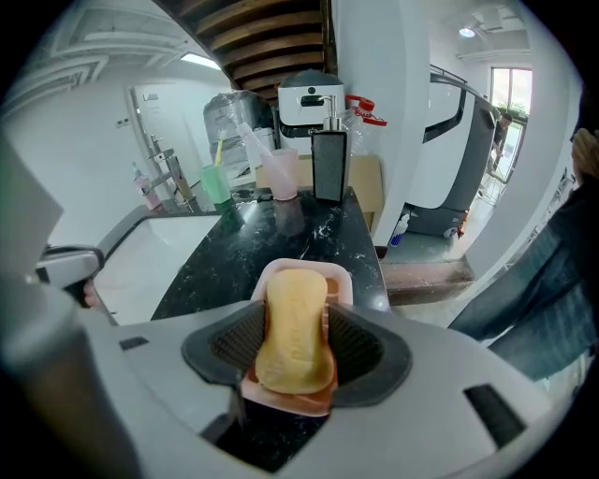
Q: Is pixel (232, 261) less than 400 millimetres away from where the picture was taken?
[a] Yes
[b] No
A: a
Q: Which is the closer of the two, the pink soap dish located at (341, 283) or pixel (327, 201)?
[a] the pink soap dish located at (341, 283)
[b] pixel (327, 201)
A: a
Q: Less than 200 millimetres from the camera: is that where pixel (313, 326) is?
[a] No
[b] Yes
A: b
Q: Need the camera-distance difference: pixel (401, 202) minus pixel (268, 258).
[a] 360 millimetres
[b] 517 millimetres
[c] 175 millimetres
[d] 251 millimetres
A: a
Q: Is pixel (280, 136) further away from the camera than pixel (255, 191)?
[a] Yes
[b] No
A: a
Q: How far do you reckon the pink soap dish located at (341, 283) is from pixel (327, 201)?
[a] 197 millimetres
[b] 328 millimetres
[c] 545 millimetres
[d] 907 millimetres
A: a
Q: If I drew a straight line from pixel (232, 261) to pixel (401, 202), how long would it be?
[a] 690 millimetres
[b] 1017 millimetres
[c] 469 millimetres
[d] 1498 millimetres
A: a
